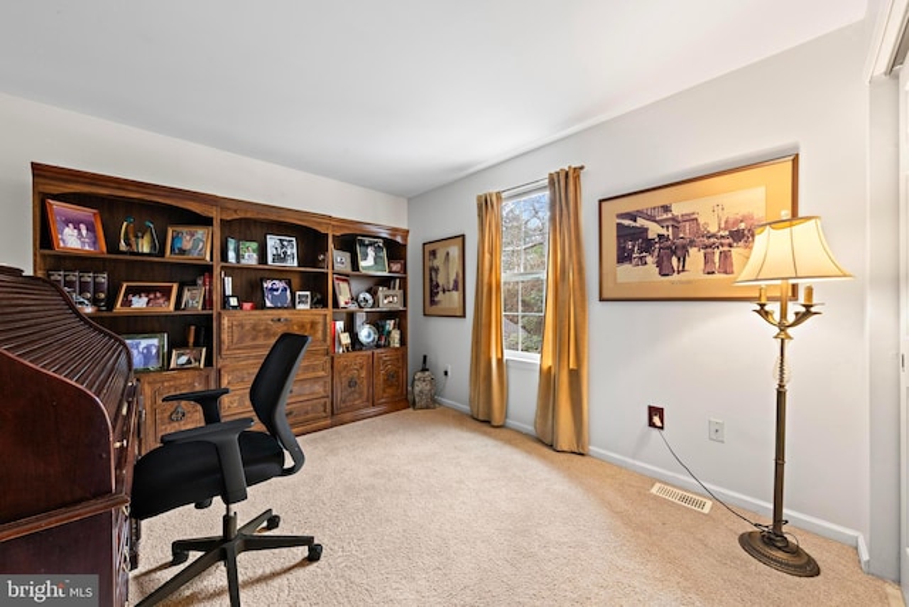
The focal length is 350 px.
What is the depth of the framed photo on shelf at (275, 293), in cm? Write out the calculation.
Opposite edges: (262, 293), (292, 293)
True span ≈ 26.5 cm
Span in pixels = 292 − 262 = 30 px
Depth = focal length × true span ÷ span in pixels = 350 × 26.5 ÷ 30 = 309.2 cm
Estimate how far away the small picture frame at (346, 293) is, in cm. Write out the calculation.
Opposite edges: (340, 275), (348, 308)
True span ≈ 33.1 cm
Span in pixels = √((348 − 340)² + (308 − 275)²) = 34 px
Depth = focal length × true span ÷ span in pixels = 350 × 33.1 ÷ 34 = 340.7 cm
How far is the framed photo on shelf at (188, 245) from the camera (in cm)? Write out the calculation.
Opposite edges: (165, 243), (211, 243)
True span ≈ 33.8 cm
Span in pixels = 211 − 165 = 46 px
Depth = focal length × true span ÷ span in pixels = 350 × 33.8 ÷ 46 = 257.2 cm
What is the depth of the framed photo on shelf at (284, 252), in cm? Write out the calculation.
Opposite edges: (265, 250), (297, 250)
True span ≈ 28.5 cm
Span in pixels = 297 − 265 = 32 px
Depth = focal length × true span ÷ span in pixels = 350 × 28.5 ÷ 32 = 311.7 cm
